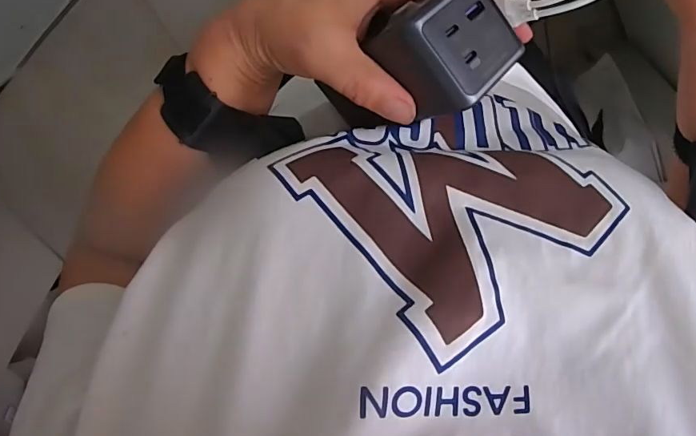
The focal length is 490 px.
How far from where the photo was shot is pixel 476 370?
178 mm

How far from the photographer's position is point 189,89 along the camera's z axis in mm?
268

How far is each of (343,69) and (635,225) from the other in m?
0.15

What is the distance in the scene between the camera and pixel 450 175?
0.22 metres

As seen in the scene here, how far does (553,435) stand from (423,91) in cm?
16.7

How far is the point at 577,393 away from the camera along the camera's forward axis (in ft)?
0.55

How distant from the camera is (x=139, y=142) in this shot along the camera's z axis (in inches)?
11.09

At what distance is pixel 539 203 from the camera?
208 millimetres

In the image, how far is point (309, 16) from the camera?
0.741 feet

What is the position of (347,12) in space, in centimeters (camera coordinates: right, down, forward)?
(-0.2, -10.0, 22.5)

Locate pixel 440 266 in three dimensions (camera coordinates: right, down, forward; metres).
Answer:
(0.037, 0.020, 0.194)

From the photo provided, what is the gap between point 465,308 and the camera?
0.593 feet

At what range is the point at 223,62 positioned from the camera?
10.17 inches

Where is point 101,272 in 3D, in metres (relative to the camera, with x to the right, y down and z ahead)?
(-0.164, 0.041, 0.297)
